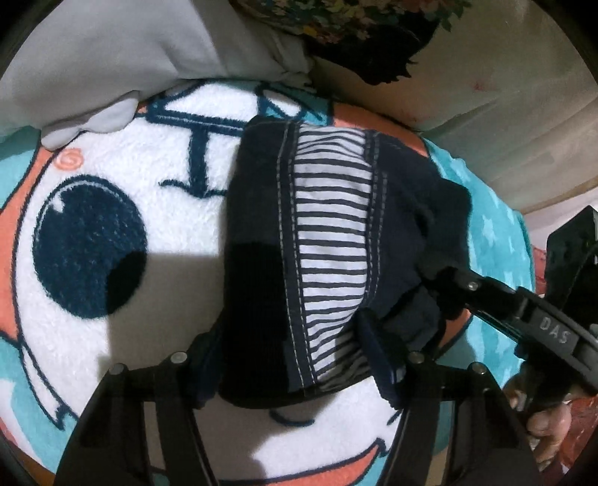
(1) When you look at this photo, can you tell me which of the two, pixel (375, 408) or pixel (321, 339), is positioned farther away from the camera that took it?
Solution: Pixel (375, 408).
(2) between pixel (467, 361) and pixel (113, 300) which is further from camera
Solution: Pixel (467, 361).
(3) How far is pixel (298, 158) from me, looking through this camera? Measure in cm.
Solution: 10.3 centimetres.
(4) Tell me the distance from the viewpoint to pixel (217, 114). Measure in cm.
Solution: 14.6 centimetres.
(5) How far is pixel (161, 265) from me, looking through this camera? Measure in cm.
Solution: 11.3 centimetres.
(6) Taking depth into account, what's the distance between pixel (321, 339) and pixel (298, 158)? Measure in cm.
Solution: 8.3 centimetres.
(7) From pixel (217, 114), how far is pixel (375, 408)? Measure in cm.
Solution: 24.9 centimetres.
